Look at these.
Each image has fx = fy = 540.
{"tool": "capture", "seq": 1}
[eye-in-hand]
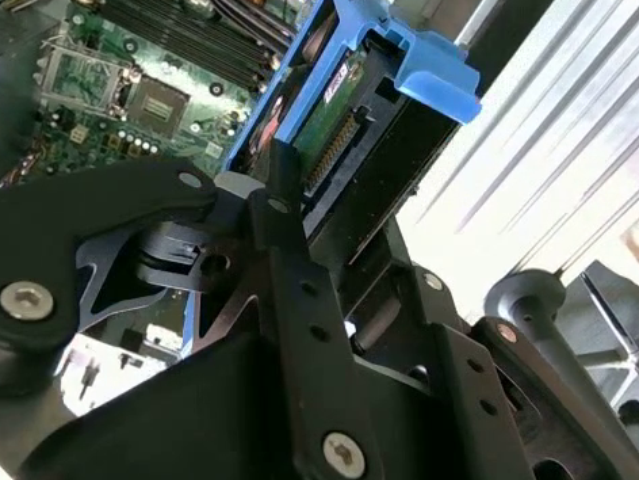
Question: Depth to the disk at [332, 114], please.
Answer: 13.8 centimetres

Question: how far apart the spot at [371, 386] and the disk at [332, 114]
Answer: 7.5 centimetres

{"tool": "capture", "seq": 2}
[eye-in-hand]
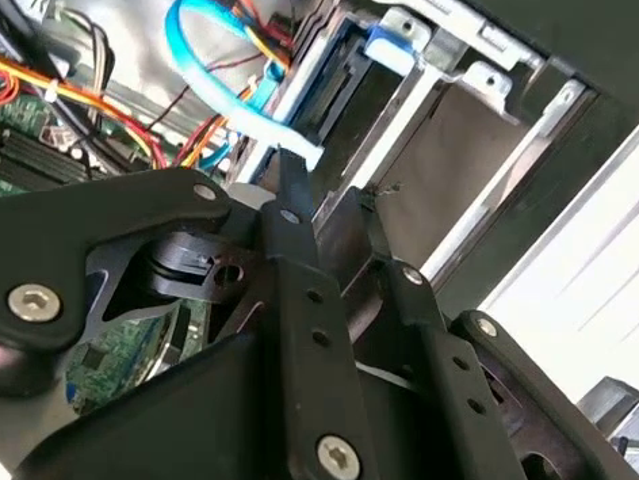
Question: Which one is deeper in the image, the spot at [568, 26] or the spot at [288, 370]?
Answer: the spot at [568, 26]

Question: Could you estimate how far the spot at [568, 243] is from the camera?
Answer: 41.5 centimetres

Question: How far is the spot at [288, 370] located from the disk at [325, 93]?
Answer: 14.3 centimetres

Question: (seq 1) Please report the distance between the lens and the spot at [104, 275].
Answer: 9.5 centimetres

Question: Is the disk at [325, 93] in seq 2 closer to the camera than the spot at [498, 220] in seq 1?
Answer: yes

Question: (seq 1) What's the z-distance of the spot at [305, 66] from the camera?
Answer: 17.4 centimetres

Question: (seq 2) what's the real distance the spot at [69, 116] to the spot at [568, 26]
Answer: 22.0 centimetres

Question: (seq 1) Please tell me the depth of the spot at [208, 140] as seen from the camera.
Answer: 45.7 centimetres

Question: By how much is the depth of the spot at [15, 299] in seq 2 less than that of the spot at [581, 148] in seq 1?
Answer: 41.5 centimetres

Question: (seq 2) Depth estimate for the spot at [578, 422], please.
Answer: 10.2 centimetres

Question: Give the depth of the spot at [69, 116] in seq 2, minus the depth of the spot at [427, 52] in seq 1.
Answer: 13.6 centimetres

